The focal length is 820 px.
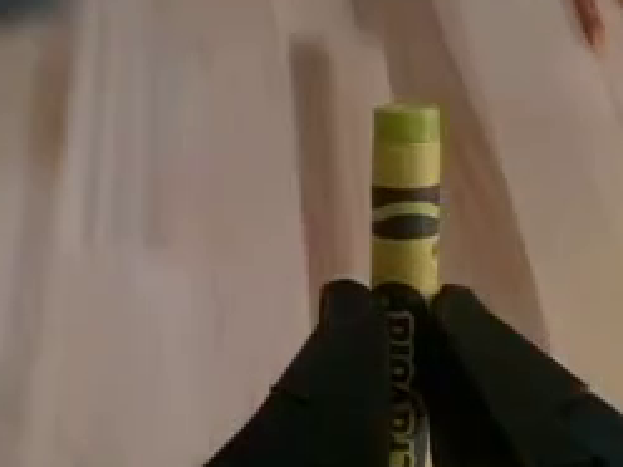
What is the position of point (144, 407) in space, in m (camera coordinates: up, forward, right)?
(-0.053, 0.256, -0.051)

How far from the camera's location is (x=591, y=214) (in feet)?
1.095

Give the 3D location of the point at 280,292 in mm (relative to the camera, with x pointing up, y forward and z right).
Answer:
(-20, 287, -11)

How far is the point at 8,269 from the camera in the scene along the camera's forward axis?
0.896ft

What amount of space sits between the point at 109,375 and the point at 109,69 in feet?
0.435

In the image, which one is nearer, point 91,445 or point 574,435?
point 574,435

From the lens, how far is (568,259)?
1.046 feet

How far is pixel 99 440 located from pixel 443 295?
0.176m

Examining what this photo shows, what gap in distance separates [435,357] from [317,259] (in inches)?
8.22

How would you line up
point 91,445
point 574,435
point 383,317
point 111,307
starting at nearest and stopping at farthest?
point 574,435
point 383,317
point 91,445
point 111,307

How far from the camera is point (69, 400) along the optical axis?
9.98 inches

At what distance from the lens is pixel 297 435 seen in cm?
6.7

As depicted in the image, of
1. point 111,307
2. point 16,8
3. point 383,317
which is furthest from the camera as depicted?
point 16,8

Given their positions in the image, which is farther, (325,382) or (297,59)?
(297,59)

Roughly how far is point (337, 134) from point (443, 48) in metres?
0.079

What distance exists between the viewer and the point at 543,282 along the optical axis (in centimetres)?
31.0

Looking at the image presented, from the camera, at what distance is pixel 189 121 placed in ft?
1.056

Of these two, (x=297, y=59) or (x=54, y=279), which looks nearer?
(x=54, y=279)

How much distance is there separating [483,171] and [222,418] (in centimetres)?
15.1

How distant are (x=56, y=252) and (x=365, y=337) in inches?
8.42

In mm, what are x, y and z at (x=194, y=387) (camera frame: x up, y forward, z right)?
(-48, 263, -37)

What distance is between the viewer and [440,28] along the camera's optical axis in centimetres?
38.1

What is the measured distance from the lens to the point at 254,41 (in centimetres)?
35.4
